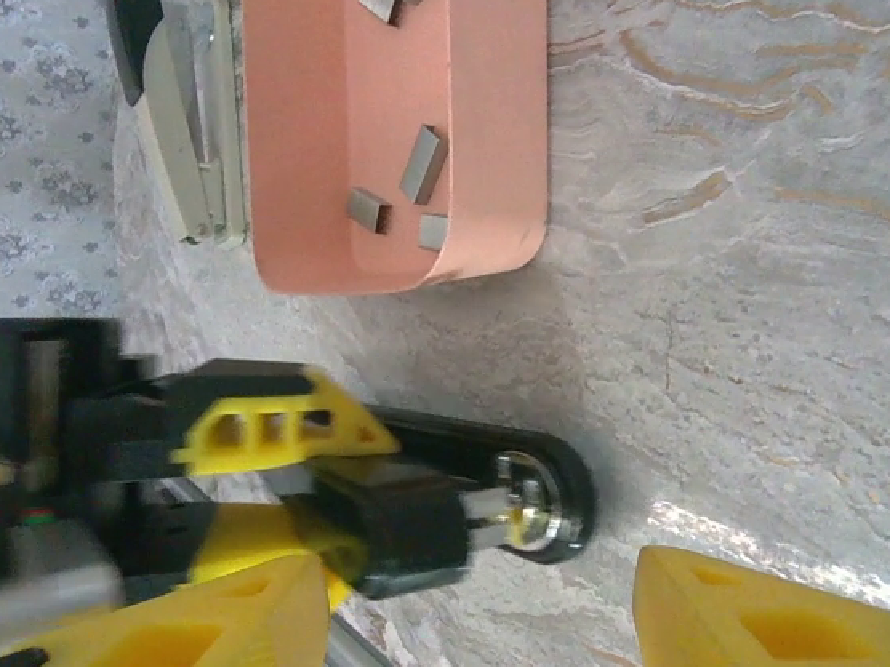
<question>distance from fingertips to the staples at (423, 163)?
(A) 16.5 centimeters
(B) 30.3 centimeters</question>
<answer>A</answer>
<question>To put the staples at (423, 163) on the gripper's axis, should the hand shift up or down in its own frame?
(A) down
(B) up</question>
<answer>B</answer>
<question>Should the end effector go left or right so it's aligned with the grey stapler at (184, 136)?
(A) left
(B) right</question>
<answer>A</answer>
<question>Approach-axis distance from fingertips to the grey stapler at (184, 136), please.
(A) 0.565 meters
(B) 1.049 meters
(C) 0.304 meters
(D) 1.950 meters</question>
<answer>C</answer>
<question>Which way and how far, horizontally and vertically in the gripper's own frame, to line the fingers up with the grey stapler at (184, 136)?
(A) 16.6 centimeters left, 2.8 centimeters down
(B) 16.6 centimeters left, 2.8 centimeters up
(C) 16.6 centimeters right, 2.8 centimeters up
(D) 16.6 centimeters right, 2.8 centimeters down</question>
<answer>B</answer>
